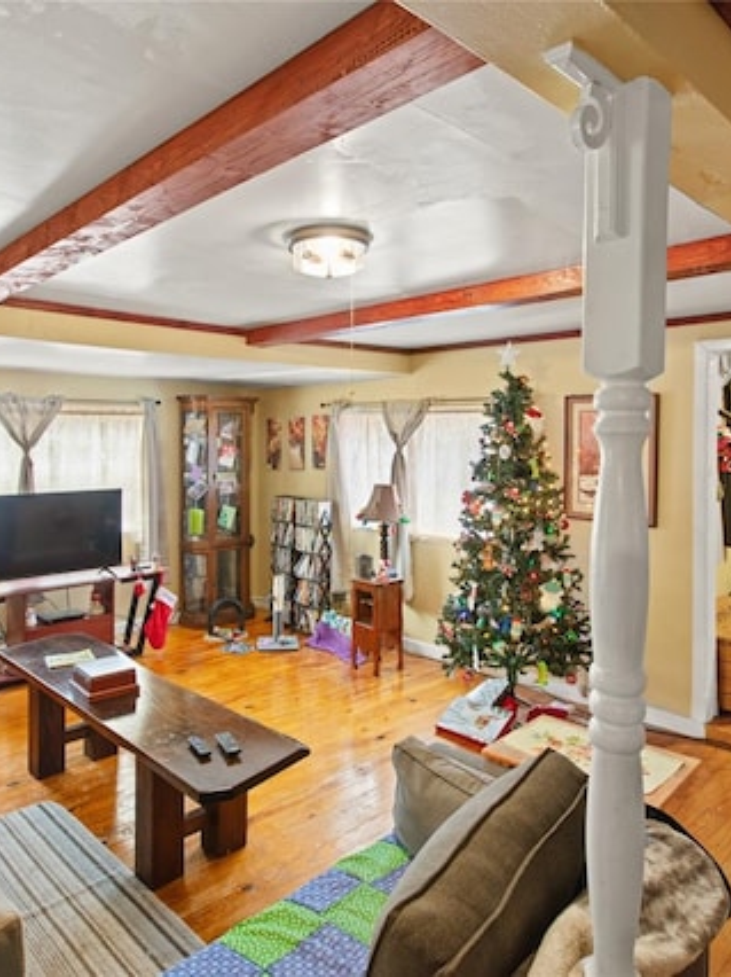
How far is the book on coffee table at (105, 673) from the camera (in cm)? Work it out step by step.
Edges: (74, 681), (137, 666)
Actual size: about 28.5 cm
Size in the image = sqrt((137 - 74)^2 + (681 - 666)^2) = 65 px
Focal length: about 670 px
Distance from the camera = focal length * actual size / size in the image = 670 * 28.5 / 65 = 293.8 cm
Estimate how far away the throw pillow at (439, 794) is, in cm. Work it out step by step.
Edges: (403, 848), (495, 763)
Actual size: about 35.6 cm
Size in the image = sqrt((495 - 403)^2 + (848 - 763)^2) = 125 px
Distance from the camera = focal length * actual size / size in the image = 670 * 35.6 / 125 = 190.8 cm
